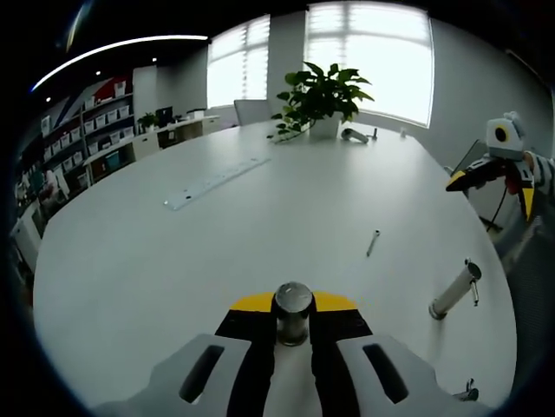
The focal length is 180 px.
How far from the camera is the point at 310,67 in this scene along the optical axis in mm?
613

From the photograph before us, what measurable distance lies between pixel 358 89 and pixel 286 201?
681mm

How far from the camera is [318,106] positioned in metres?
0.661

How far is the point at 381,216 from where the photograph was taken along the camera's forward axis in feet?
0.862

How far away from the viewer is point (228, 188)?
0.328m

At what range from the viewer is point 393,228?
0.783 ft

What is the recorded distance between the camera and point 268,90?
243.6 centimetres

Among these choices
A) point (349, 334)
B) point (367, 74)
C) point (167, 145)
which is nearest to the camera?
point (349, 334)

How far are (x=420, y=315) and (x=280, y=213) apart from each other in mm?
223

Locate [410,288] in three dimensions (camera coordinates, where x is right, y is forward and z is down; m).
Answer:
(0.129, 0.153, 0.082)

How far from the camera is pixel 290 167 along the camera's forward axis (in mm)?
424

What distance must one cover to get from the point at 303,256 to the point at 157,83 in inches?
230.50

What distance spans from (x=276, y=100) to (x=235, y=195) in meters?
2.750

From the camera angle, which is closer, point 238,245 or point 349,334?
point 349,334

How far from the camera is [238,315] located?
7.9 centimetres

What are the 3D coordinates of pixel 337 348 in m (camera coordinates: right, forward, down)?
(0.017, 0.051, 0.049)

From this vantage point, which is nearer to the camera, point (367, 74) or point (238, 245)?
point (238, 245)
